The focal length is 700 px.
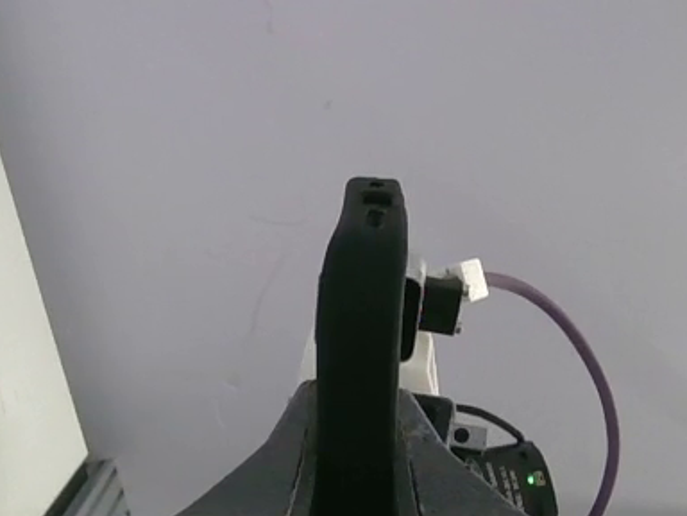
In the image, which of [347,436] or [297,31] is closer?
[347,436]

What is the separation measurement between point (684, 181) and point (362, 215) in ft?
2.518

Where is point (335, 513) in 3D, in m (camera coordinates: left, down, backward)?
(0.001, 0.039, -0.104)

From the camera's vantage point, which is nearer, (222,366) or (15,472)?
(15,472)

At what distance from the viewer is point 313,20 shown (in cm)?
74.3

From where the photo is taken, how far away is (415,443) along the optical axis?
10.5 centimetres

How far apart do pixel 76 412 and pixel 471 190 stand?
0.525 meters

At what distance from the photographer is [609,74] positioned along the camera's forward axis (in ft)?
2.475

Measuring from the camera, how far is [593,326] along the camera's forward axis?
81.0cm

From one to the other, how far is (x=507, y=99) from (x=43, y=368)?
55.4 centimetres

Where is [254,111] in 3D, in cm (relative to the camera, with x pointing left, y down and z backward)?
(9.3, -15.2, -76.0)

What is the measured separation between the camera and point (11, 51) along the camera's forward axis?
0.744 metres

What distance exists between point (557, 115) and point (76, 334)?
0.588 m

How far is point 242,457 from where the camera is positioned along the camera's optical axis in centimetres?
84.0

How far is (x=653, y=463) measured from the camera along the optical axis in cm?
84.8

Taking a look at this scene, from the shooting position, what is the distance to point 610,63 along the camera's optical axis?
0.752 m

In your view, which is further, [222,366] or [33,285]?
[222,366]

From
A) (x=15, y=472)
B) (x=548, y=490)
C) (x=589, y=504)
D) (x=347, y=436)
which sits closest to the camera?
(x=347, y=436)

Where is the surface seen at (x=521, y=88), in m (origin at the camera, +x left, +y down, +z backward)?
(-0.189, -0.178, -0.756)

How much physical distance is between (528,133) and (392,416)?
0.707 metres

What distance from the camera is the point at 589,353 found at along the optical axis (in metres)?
0.812

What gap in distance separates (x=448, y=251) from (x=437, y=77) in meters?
0.186

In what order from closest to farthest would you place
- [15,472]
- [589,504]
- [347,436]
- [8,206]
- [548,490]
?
[347,436] → [548,490] → [15,472] → [8,206] → [589,504]
